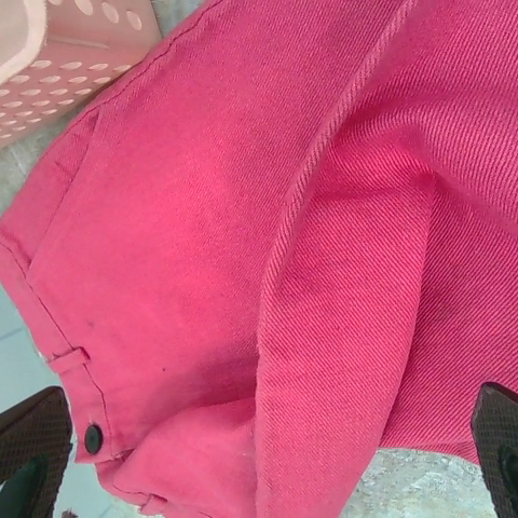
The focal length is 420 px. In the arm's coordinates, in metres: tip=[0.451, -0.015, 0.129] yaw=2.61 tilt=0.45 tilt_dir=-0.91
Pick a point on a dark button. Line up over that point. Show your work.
Dark button: at (94, 437)
Where the gripper would land: (358, 284)
Gap right in the image ≈ -0.197 m
Gap up in the image ≈ -0.160 m
Image right, in the arm's axes = (cos(yaw), sin(yaw)) = (cos(2.61), sin(2.61)) = (-0.862, 0.507)
Image up, in the arm's axes = (-sin(yaw), cos(yaw)) = (-0.507, -0.862)
Move = gap right × image right + gap up × image up = -0.197 × (-0.862, 0.507) + (-0.160) × (-0.507, -0.862) = (0.251, 0.038) m
Goal = tip + move = (0.451, -0.015) + (0.251, 0.038) = (0.702, 0.023) m
Length of the move = √(0.251² + 0.038²) = 0.254 m
Already lined up (within 0.02 m)? 0.254 ≥ 0.02, so no
